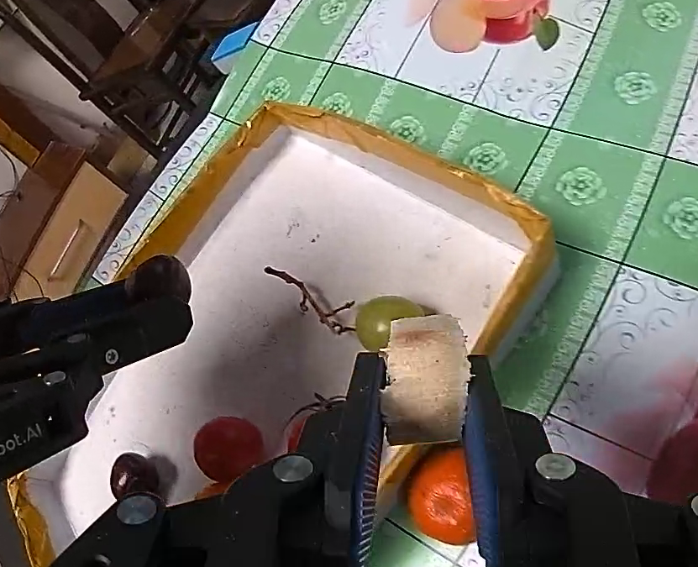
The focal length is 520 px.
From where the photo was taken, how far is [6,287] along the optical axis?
142.2 cm

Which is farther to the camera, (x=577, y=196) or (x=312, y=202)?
(x=312, y=202)

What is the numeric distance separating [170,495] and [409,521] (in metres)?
0.131

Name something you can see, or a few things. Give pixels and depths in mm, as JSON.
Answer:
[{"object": "orange", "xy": [444, 496], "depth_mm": 159}, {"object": "tan chunk", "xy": [426, 391], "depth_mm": 109}]

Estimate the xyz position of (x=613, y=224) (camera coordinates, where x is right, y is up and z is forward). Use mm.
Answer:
(111, 24, 198)

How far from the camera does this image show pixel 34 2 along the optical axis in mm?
1208

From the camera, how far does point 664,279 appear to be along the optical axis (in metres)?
0.177

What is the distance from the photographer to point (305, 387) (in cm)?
23.3

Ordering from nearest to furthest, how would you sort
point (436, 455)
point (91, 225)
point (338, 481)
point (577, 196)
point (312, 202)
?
point (338, 481) < point (436, 455) < point (577, 196) < point (312, 202) < point (91, 225)

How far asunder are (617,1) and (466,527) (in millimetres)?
277

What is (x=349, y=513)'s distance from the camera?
7.7cm

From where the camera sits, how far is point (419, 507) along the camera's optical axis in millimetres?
164

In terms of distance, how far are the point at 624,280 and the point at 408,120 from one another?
14.6 centimetres

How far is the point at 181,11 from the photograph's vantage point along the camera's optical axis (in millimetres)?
1329

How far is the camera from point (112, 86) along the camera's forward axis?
135.0 centimetres

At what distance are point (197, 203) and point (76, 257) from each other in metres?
1.572

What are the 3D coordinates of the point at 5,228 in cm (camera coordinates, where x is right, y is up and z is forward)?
(-130.0, 16.7, 162.5)
